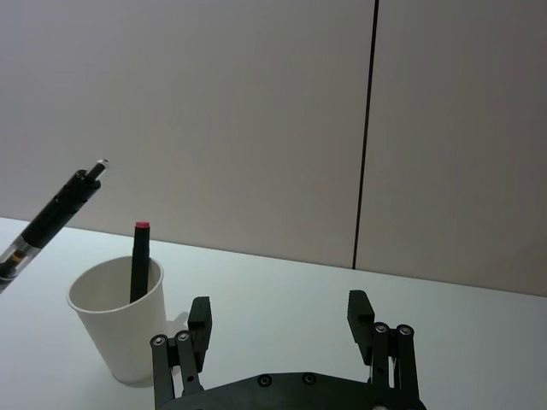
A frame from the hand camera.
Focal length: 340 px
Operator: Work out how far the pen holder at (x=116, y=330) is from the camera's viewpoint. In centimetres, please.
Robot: 31.3 centimetres.
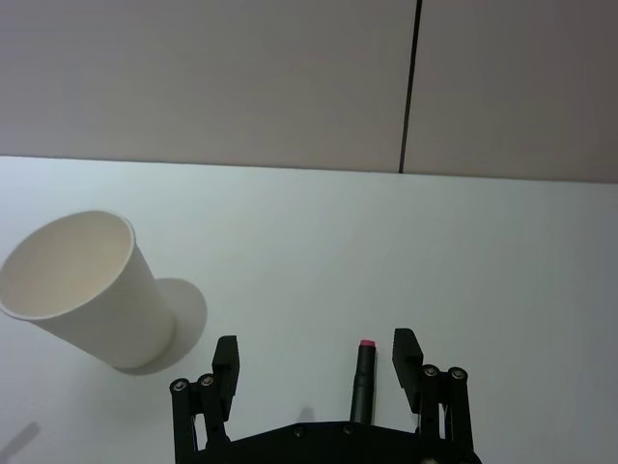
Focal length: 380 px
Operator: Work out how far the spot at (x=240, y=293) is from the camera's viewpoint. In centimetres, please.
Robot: 37.1 centimetres.
